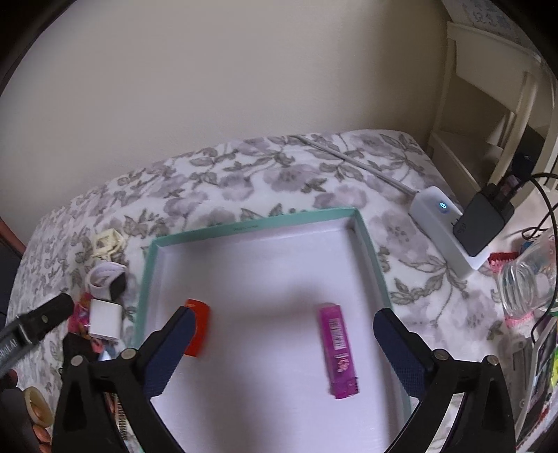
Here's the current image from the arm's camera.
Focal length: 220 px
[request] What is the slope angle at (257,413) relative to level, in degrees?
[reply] ~1 degree
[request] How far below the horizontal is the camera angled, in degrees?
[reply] ~52 degrees
